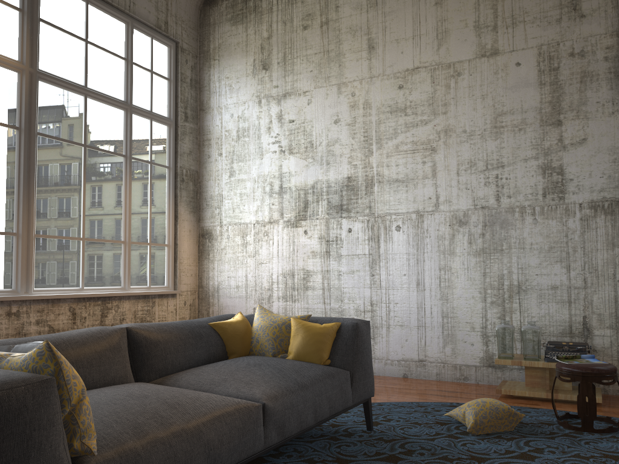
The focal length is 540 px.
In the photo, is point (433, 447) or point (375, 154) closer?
point (433, 447)

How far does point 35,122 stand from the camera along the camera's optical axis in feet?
17.6

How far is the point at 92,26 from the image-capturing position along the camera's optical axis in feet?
19.9

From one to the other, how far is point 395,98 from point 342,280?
7.30 ft

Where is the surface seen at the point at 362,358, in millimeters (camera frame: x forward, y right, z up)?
(3733, 373, -762)

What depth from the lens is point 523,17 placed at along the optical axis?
18.4 ft

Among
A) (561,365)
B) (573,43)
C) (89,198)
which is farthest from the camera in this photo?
(89,198)

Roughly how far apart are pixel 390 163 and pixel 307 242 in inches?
55.4

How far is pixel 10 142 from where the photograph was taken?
517 centimetres

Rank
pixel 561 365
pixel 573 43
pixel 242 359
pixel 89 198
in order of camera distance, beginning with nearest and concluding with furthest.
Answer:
pixel 242 359, pixel 561 365, pixel 573 43, pixel 89 198

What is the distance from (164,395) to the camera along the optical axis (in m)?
2.52

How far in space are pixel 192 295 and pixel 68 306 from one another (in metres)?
1.99

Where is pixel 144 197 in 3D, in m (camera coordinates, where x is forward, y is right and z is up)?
(6.71, -2.07, 0.65)

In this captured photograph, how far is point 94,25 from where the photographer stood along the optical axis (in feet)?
20.0

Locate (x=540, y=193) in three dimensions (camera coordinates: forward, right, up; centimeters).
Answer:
(547, 236, 57)

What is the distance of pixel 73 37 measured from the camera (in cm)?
584

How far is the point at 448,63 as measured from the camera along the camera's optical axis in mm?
5971

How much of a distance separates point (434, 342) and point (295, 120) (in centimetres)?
323

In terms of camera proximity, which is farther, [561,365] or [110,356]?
[561,365]

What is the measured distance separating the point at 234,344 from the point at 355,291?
2810 millimetres

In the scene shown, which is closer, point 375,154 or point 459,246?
point 459,246

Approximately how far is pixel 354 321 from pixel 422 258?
247 centimetres

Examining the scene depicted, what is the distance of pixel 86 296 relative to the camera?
18.7ft
